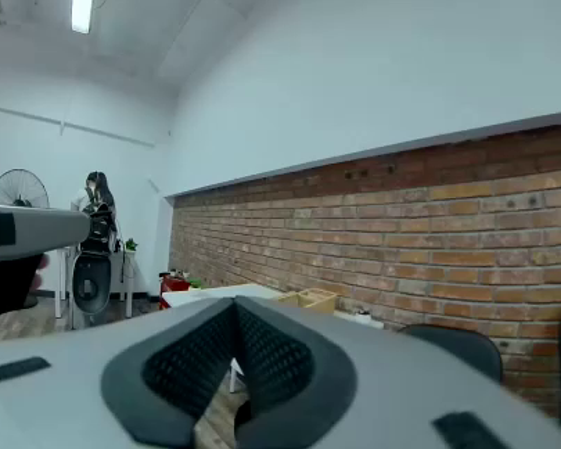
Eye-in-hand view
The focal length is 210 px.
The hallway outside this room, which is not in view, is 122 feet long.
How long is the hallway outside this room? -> 122 feet
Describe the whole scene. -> This is an indoor room with a high white ceiling and a long wall that is exposed brick below and plain white above. A pale gripper with dark textured fingers fills the foreground, and behind it are tables and a dark rounded chair back. On the left, a person with long dark hair stands near a fan and a white table.
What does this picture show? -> It shows a room with a brick and white wall, seen past a gripper in the foreground, with a person, a fan, tables and a dark chair back further off.
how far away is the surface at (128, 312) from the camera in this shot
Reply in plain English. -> Depth: 183 cm.
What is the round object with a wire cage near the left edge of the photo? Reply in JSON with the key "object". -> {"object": "fan"}
